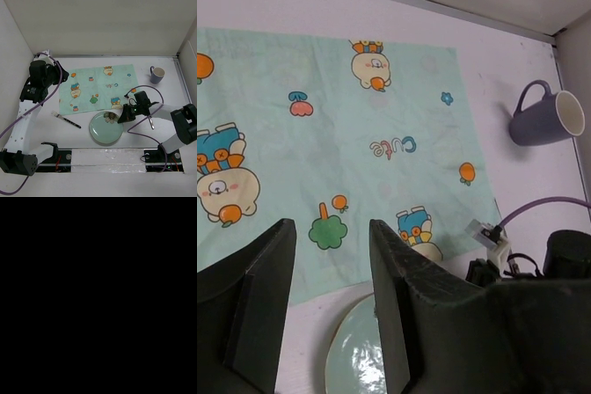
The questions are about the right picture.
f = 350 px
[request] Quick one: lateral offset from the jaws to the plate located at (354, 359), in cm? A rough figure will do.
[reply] 2 cm right
